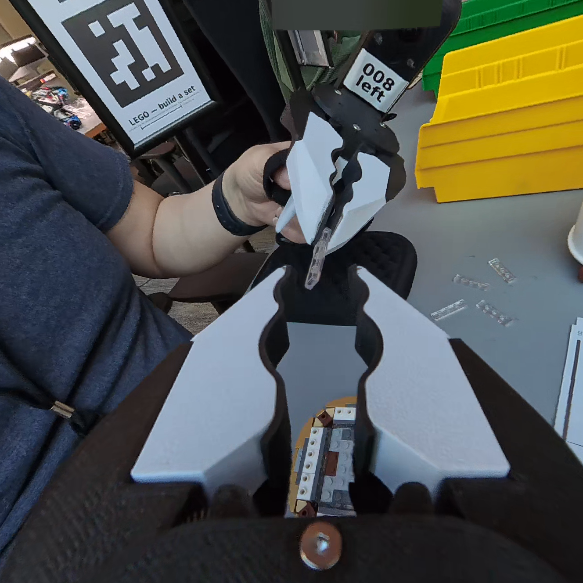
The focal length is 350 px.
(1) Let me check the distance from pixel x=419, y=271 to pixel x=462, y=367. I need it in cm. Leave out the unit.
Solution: 28.7
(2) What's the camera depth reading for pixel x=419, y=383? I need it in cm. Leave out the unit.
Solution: 7.8
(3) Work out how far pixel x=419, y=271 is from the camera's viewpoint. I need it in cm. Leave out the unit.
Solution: 35.0
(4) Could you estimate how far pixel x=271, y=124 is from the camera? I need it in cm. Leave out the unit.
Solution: 121.5
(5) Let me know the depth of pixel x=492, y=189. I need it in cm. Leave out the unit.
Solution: 37.1
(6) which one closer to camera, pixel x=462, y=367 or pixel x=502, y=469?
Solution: pixel x=502, y=469
